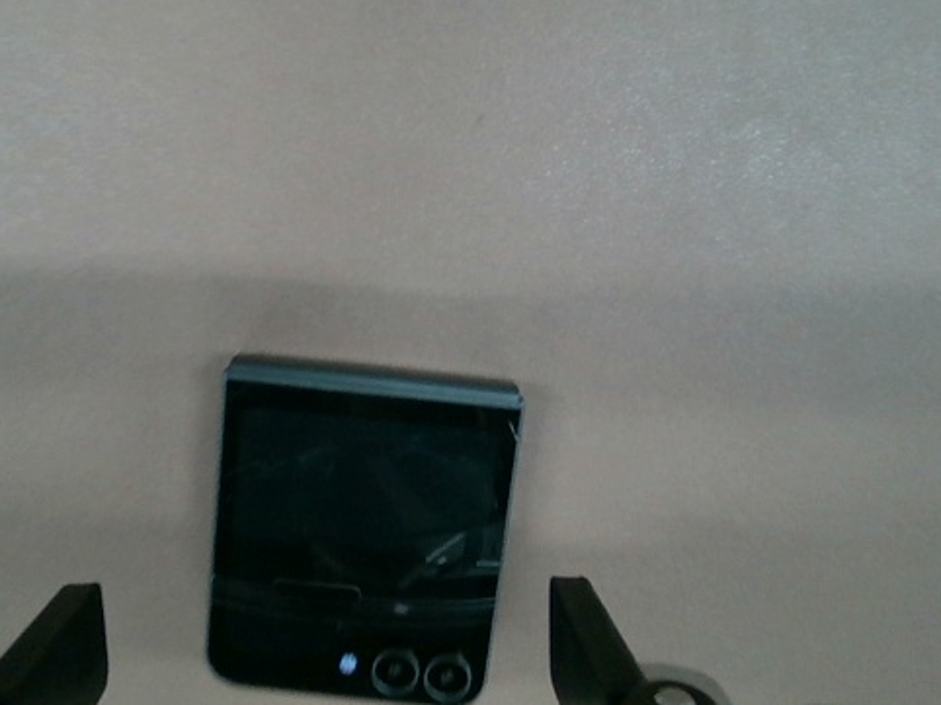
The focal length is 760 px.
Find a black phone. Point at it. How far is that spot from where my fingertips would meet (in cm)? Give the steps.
Where the fingertips would meet: at (327, 594), depth ≈ 16.4 cm
Black phone: at (364, 522), depth ≈ 18.9 cm
Forward = object depth - fingertip depth = 18.9 - 16.4 = 2.5 cm
Right of the fingertips ≈ 0.7 cm
Down from the fingertips ≈ -0.9 cm
Distance = sqrt(forward^2 + right^2 + down^2) = sqrt(2.5^2 + 0.7^2 + (-0.9)^2) = 2.7 cm
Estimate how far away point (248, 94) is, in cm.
18.9
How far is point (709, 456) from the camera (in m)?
0.197
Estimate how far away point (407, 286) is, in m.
0.195
